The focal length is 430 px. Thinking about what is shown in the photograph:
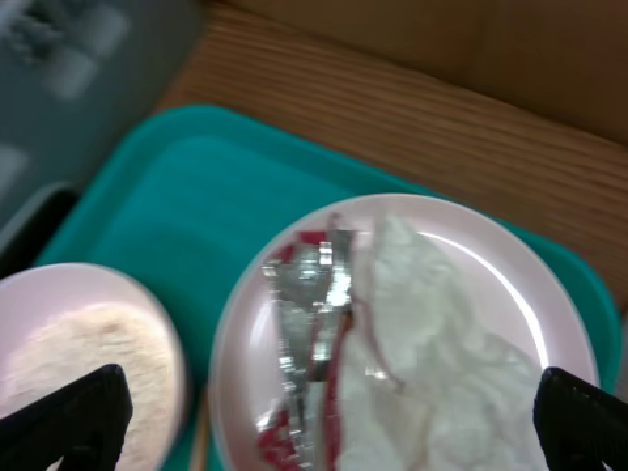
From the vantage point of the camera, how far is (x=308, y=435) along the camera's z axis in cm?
19.2

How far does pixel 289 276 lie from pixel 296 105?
0.139 metres

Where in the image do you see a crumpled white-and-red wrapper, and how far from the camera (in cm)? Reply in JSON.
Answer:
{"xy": [419, 347], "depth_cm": 22.7}

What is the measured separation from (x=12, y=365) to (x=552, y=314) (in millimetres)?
272

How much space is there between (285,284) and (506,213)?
145mm

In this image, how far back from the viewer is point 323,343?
19.1 cm

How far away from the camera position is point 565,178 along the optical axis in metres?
0.263

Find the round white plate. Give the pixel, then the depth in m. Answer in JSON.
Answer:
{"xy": [530, 295], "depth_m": 0.219}

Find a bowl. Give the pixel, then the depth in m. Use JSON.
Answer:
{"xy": [71, 353], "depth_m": 0.217}

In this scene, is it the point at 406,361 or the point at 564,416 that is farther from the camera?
the point at 406,361

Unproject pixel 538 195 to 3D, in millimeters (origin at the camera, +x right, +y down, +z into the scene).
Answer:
(140, -25, 259)

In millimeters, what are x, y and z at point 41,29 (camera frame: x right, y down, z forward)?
(-137, -104, 216)

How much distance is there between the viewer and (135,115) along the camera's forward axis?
287 mm

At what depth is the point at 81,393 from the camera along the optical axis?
8.1 cm

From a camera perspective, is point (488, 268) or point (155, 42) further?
point (155, 42)

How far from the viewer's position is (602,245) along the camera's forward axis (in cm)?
24.5

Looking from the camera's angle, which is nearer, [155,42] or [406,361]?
[406,361]

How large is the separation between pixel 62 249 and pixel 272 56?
189 mm

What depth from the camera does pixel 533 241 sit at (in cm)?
22.9

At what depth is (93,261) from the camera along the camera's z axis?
25.6cm
